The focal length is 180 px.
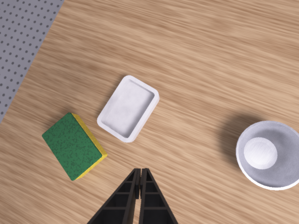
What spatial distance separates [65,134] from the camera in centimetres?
30.8

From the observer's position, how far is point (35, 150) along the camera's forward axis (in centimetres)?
34.3

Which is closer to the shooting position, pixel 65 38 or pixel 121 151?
pixel 121 151

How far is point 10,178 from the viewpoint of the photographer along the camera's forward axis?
34.0cm

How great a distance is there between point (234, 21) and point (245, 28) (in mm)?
23

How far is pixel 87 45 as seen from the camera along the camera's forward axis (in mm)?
367

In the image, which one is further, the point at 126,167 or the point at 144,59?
the point at 144,59

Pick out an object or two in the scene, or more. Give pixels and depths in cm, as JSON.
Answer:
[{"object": "tray", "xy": [128, 108], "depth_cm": 33.1}, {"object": "sponge", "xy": [74, 146], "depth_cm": 30.2}, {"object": "bowl", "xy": [269, 155], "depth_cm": 28.8}]

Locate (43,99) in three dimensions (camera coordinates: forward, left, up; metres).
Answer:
(0.359, 0.208, 0.025)

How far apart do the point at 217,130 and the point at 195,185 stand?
98 millimetres

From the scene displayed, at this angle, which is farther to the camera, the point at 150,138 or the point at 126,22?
the point at 126,22

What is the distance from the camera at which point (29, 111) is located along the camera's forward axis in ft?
1.175

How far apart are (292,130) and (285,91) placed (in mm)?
79

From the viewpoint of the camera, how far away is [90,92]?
34.9 cm

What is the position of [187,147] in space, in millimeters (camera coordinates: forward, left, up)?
(310, -64, -60)

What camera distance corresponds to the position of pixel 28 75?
0.372 m

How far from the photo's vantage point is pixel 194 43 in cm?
34.0

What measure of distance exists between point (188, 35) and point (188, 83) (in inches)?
3.66
